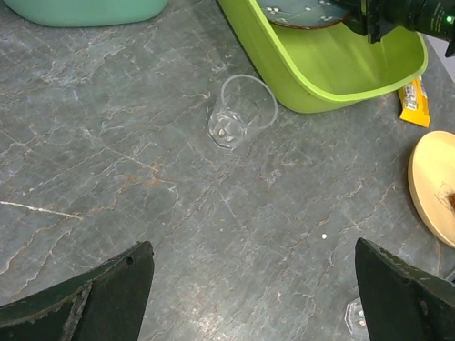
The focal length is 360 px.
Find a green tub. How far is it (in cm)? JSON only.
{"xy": [51, 5], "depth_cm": 34.1}
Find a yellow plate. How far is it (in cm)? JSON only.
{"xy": [446, 166], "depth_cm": 59.2}
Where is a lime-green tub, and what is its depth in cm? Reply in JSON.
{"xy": [327, 69], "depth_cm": 53.6}
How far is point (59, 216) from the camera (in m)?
0.325
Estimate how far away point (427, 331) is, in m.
0.086
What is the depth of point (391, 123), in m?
0.571
